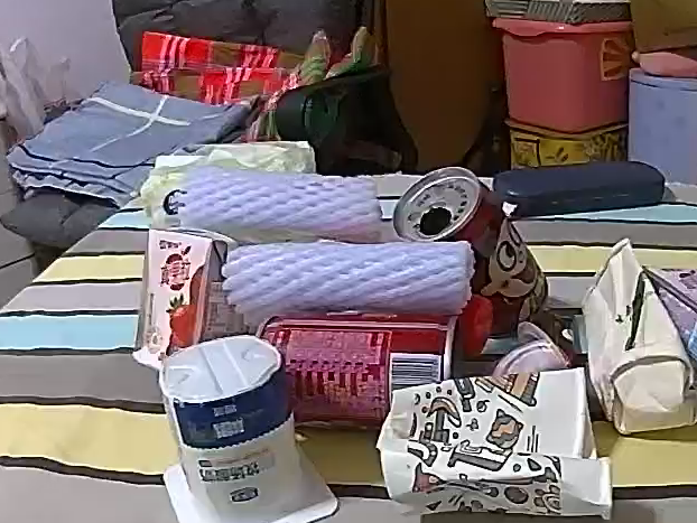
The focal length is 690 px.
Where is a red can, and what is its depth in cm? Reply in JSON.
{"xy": [346, 364], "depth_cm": 27.2}
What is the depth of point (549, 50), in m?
1.089
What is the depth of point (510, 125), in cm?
124.3
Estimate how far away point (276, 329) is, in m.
0.282
